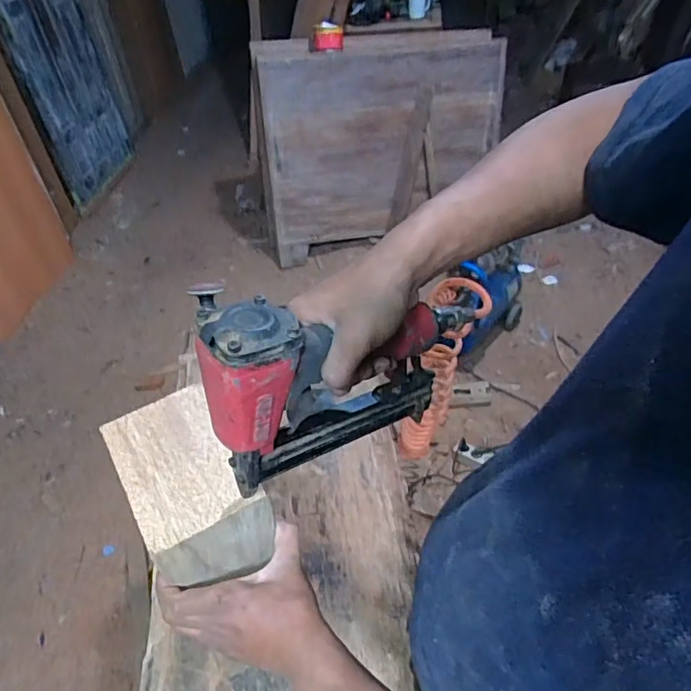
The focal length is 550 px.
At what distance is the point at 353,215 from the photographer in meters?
2.707

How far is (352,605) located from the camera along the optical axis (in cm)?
77.6

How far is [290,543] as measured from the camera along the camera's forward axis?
19.85 inches

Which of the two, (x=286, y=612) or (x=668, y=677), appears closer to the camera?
(x=668, y=677)

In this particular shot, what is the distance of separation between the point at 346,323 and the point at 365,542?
1.825 ft

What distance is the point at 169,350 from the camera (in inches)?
91.02

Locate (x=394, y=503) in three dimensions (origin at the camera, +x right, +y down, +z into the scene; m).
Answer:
(0.081, 0.260, 0.891)

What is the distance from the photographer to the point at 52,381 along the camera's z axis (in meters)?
2.208

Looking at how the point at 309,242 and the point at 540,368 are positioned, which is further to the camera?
the point at 309,242

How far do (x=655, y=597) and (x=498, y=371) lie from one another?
2016 mm

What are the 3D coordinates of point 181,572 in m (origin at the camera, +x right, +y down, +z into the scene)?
(-0.145, 0.200, 0.465)

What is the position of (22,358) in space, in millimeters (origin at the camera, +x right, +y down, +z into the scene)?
(-1399, 57, 2306)

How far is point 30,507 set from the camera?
1.793 metres

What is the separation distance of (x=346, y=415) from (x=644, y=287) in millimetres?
259

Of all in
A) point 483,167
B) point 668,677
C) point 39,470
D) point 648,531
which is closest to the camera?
point 668,677

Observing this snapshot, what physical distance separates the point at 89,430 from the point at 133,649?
899 millimetres

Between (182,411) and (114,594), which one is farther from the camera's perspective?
(114,594)

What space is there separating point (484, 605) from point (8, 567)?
1.760 meters

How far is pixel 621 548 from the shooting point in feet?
0.842

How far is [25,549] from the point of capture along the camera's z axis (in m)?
1.664

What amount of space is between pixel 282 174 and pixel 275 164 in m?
0.057

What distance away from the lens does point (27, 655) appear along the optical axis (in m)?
1.492

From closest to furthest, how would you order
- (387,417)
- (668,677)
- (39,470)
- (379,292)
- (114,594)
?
1. (668,677)
2. (379,292)
3. (387,417)
4. (114,594)
5. (39,470)
